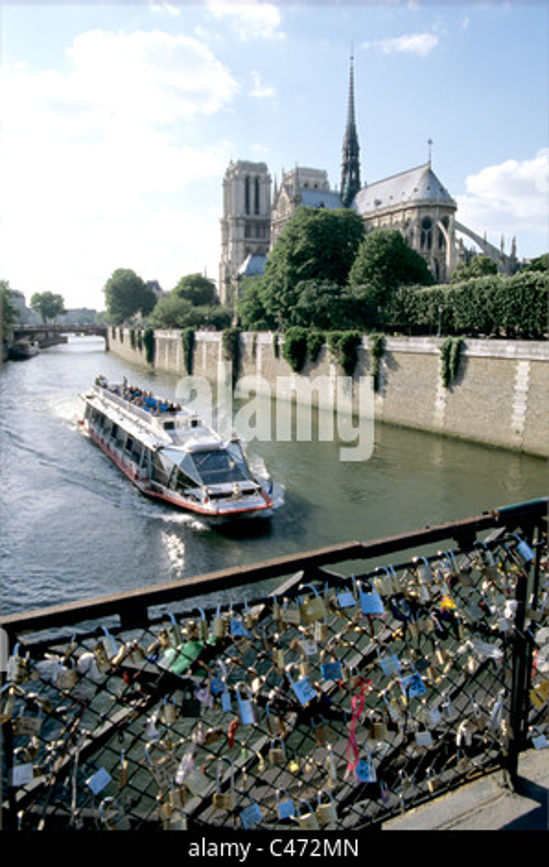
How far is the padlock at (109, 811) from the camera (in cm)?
248.2
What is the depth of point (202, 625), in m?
2.432
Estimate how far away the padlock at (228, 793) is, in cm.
249.4
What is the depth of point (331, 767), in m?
2.712
